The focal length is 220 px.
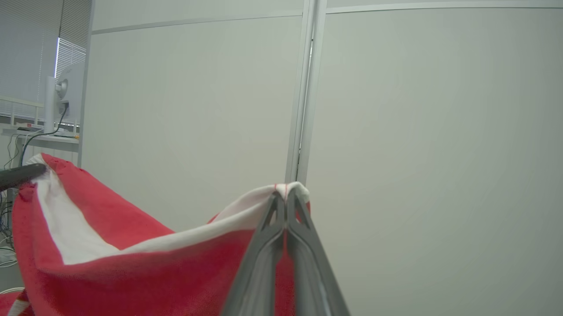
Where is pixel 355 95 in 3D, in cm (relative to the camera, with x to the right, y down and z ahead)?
(22.4, -23.9, 65.5)

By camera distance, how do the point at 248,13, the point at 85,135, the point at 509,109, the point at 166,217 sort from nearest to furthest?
the point at 509,109, the point at 248,13, the point at 166,217, the point at 85,135

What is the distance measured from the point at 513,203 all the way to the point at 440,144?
0.252 metres

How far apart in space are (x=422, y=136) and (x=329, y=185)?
29.9cm

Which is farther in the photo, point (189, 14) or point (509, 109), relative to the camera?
point (189, 14)

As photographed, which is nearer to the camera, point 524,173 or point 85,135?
point 524,173

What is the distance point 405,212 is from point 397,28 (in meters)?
0.538

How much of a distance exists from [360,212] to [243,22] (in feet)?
2.485

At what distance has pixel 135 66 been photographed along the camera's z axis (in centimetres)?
87.1

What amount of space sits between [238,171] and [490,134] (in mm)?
754

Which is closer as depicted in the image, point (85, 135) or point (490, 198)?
point (490, 198)

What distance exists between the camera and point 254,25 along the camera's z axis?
738 mm

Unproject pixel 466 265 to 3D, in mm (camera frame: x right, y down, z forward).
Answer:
(529, 260, 598)

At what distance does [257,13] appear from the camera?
0.723 m

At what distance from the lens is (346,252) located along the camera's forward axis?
2.236ft

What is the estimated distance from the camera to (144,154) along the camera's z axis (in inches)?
34.08

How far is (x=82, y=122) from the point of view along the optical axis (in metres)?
0.927

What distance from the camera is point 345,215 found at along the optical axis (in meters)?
0.684

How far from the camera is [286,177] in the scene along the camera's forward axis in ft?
2.368

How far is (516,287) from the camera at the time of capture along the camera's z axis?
0.564 m

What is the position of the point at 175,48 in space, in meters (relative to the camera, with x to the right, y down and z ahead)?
(-0.404, -0.482, 0.820)

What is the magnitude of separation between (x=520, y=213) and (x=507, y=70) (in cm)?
38.9

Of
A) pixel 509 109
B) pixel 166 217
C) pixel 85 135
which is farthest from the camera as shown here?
pixel 85 135
